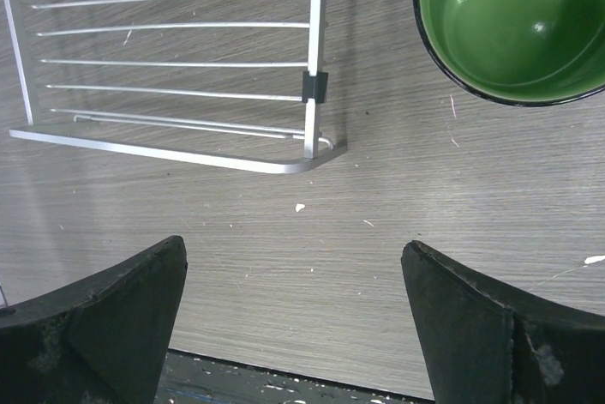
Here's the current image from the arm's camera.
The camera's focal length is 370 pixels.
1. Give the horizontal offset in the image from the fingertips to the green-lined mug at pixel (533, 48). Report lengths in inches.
5.9in to the right
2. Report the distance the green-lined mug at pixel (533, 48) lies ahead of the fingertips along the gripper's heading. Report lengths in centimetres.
approx. 14.1cm
